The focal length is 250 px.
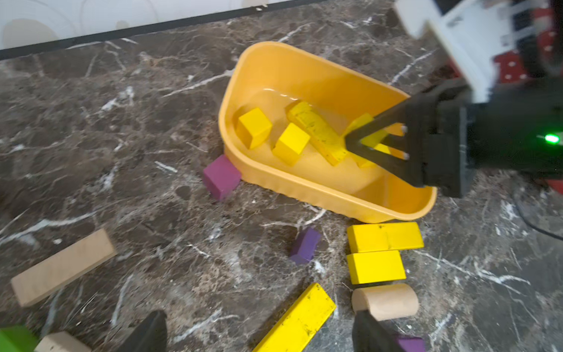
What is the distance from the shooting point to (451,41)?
0.18 metres

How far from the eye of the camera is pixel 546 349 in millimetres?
330

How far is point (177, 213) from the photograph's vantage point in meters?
0.26

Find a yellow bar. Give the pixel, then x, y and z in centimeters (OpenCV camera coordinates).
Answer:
(293, 332), at (1.0, 13.9, 23.7)

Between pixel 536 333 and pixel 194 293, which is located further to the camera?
pixel 536 333

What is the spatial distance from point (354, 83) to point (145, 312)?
0.33 m

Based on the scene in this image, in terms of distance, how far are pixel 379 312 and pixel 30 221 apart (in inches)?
13.62

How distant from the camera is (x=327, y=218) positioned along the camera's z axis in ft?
1.02

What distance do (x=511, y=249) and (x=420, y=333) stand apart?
19.6cm

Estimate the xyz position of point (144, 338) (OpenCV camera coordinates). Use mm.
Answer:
(-42, 47, 73)

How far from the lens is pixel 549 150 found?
0.16 m

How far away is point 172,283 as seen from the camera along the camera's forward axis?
0.23 metres

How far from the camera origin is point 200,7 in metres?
0.40

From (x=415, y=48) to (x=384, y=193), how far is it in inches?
12.33

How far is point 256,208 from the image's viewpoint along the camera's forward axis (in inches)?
11.32

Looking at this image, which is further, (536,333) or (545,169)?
(536,333)

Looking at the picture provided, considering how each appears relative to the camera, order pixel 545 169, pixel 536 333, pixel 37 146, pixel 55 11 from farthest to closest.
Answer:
pixel 536 333 > pixel 55 11 > pixel 37 146 > pixel 545 169

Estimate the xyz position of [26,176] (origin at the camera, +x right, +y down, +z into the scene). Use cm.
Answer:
(-25.5, 0.1, 22.8)

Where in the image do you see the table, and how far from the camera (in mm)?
[98, 134], 265 mm
